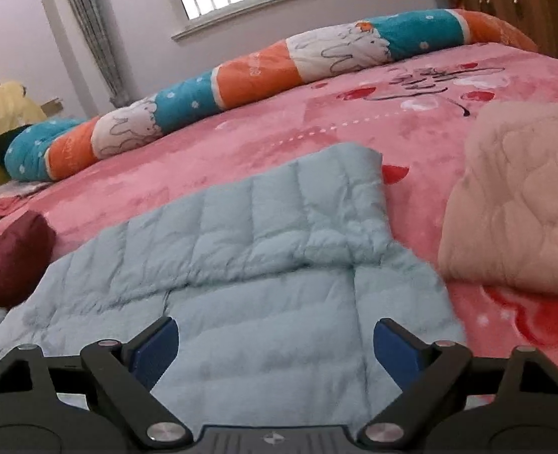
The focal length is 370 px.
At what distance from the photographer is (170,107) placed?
0.999 metres

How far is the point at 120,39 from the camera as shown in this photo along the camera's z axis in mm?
2200

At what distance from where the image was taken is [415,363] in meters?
0.095

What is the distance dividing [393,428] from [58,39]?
9.410ft

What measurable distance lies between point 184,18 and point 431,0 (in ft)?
5.159

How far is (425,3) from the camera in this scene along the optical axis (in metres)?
1.929

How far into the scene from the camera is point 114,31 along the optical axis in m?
2.169

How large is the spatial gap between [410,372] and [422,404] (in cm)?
3.7

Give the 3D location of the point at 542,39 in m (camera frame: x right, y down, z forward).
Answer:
(1.091, -0.816, 1.153)

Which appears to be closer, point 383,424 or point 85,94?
point 383,424

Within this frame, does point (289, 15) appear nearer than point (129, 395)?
No

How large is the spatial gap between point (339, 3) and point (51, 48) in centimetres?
192.0

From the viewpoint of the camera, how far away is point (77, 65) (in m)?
2.167

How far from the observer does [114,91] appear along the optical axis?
2.298 m

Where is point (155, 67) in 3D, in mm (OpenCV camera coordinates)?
(-833, -1082, 2288)

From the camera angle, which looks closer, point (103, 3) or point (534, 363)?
point (534, 363)

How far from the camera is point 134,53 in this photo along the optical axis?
2247 millimetres
